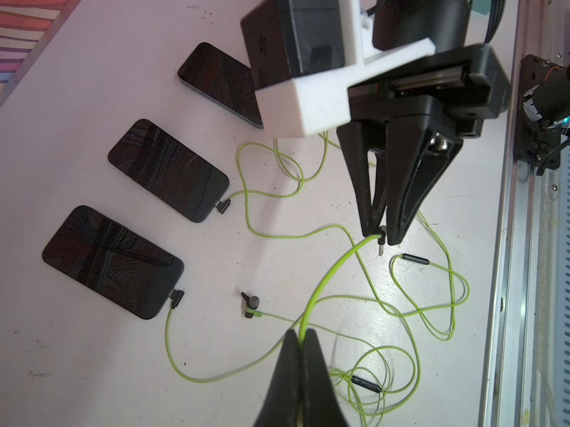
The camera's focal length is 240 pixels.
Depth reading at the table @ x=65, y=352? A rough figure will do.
0.28 meters.
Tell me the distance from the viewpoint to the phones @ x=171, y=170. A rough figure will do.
0.32 meters.
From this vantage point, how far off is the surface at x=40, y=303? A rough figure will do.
0.29 meters.
